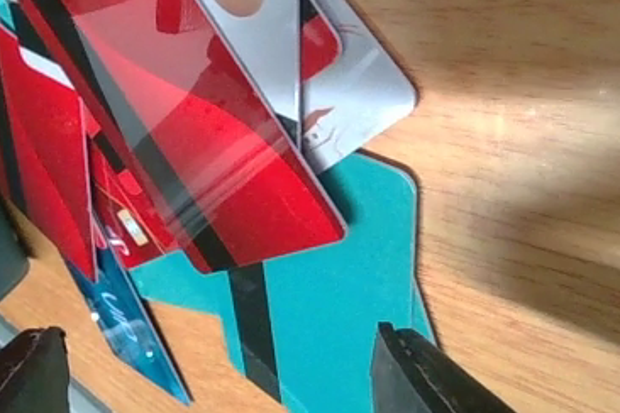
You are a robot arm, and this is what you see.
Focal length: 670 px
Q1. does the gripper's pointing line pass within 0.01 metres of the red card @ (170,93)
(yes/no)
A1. No

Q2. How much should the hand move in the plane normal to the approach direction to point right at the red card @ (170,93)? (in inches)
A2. To line the gripper up with the red card @ (170,93) in its own frame, it should move 0.4 inches left and 0.9 inches up.

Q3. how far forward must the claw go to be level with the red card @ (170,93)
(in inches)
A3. Counting only the direction the gripper points, the red card @ (170,93) is ahead of the jaw tips by 1.9 inches.

